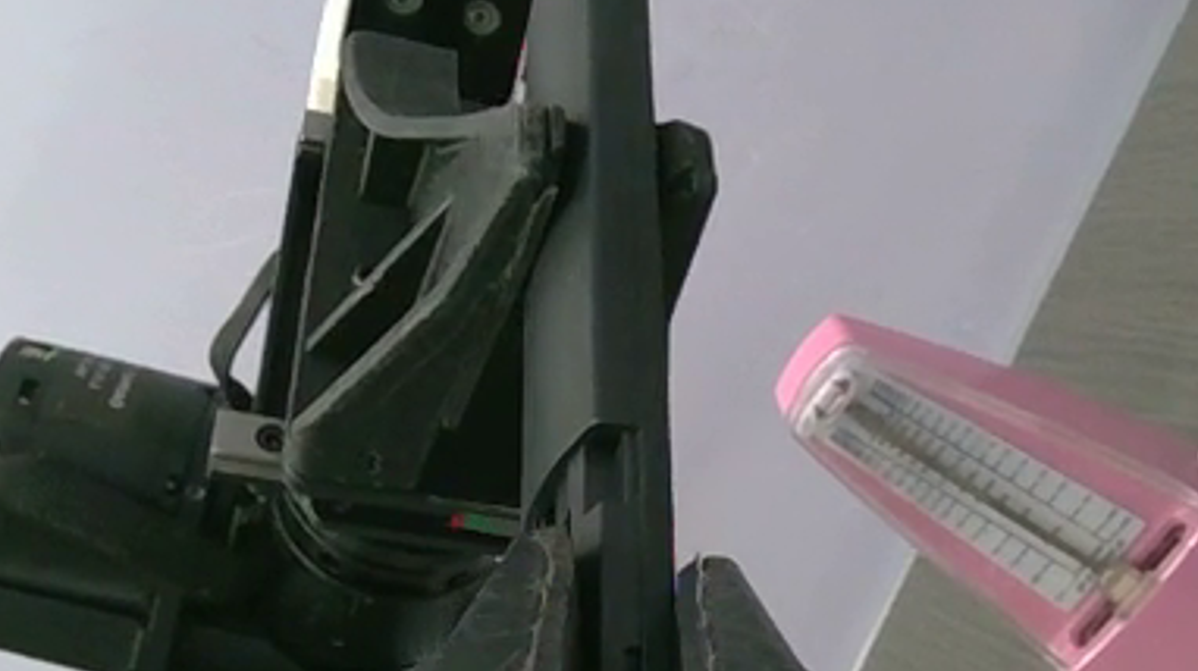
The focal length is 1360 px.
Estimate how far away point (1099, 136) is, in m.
0.80
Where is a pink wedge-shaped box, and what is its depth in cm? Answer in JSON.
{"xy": [1155, 569], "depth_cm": 46.5}
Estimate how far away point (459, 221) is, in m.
0.20
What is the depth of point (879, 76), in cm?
78.0
